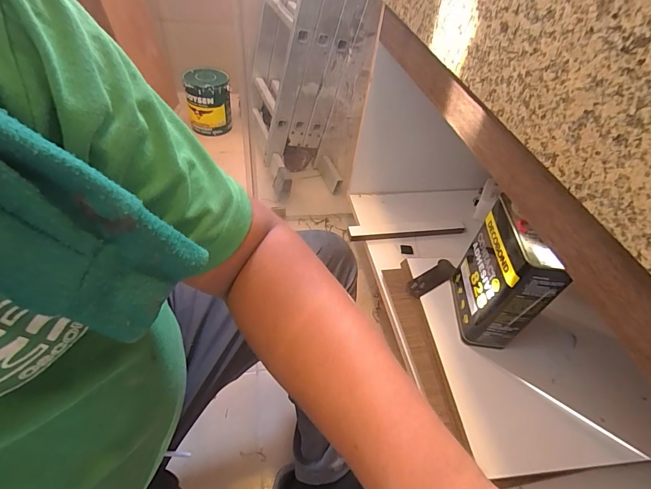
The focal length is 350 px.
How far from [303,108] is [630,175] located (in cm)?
107.1

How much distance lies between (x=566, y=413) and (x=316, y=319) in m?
0.618

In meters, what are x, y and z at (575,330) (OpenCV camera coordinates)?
(0.517, 0.177, 0.731)

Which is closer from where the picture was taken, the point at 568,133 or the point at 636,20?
the point at 636,20

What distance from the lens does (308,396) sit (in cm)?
23.4

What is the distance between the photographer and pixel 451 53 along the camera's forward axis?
43.6 cm

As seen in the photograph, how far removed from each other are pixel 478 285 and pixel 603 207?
1.331ft

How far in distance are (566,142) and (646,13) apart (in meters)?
0.089

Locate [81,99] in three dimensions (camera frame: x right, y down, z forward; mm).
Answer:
(-120, -71, 174)

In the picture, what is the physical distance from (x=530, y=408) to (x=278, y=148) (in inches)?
41.04

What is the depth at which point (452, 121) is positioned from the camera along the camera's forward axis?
1.665ft

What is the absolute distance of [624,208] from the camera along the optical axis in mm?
243

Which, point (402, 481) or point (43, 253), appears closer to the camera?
point (43, 253)

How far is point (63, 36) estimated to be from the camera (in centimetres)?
17.4

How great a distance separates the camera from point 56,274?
0.531 feet

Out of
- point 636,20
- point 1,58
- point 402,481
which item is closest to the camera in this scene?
point 1,58

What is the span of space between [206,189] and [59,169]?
102 millimetres

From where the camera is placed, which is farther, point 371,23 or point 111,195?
point 371,23

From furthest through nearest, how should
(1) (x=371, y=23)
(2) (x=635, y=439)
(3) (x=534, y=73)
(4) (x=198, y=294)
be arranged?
(1) (x=371, y=23) → (2) (x=635, y=439) → (4) (x=198, y=294) → (3) (x=534, y=73)

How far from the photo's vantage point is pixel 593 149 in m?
0.262

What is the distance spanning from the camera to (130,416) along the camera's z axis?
0.925 ft

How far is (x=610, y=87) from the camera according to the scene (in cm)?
24.8

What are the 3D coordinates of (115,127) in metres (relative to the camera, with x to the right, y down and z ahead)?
(-0.115, -0.064, 0.194)
